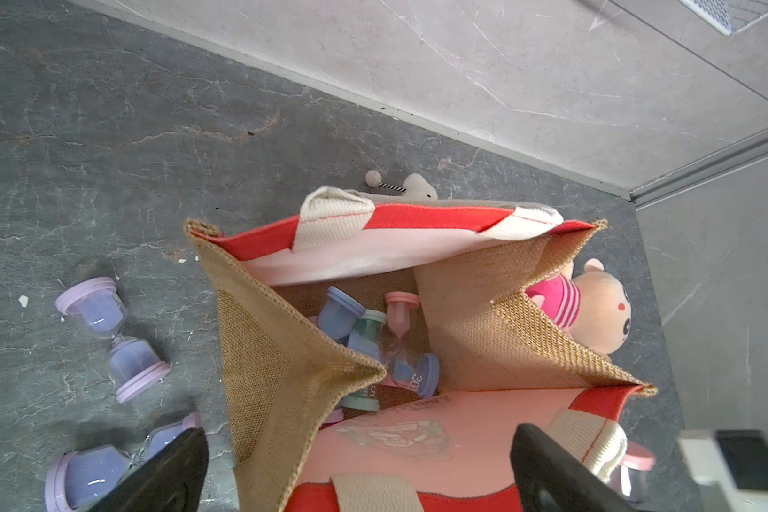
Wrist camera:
the plush doll at [415, 189] depth (from camera): 42.8 cm
the bag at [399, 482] along-axis offset from fingertips: 3.2 cm
left/right shift for the plush doll at [415, 189]: right by 7.6 cm
